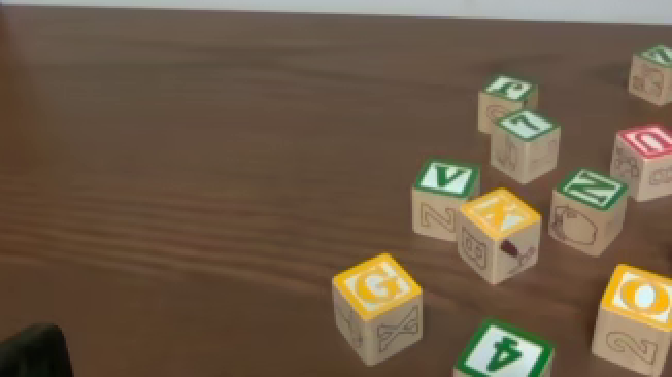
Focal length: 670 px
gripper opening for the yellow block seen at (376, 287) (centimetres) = 3
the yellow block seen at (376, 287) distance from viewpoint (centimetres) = 29
